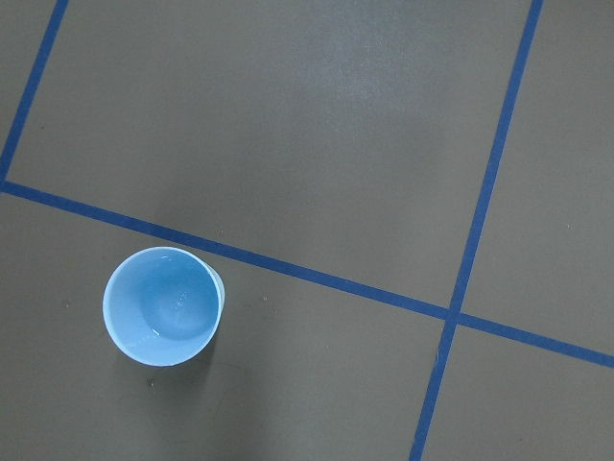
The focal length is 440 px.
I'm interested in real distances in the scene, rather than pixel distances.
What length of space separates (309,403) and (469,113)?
0.289m

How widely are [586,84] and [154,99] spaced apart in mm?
387

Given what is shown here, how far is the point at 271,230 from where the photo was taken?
1.248 ft

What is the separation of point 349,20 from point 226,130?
14.7 centimetres

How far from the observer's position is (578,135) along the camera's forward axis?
39.8 centimetres

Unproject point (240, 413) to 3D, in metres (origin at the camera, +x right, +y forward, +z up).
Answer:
(-0.056, 0.370, -0.154)

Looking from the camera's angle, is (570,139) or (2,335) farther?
(570,139)

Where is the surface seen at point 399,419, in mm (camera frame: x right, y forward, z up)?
(78, 375, -161)

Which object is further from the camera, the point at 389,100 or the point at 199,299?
the point at 389,100

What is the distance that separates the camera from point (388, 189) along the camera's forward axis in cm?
38.7

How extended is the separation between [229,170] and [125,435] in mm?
237

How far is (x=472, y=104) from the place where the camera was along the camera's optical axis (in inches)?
15.55

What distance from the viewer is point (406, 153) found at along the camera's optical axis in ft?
1.278

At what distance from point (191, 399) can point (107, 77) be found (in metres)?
0.283

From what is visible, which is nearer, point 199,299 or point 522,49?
point 199,299

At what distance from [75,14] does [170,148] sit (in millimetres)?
144

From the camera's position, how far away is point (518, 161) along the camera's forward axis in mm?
394

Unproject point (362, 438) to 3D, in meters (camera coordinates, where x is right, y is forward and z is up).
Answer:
(0.046, 0.373, -0.177)

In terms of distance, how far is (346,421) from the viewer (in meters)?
0.373

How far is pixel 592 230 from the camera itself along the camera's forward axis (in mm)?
394

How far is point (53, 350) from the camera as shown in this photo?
366mm
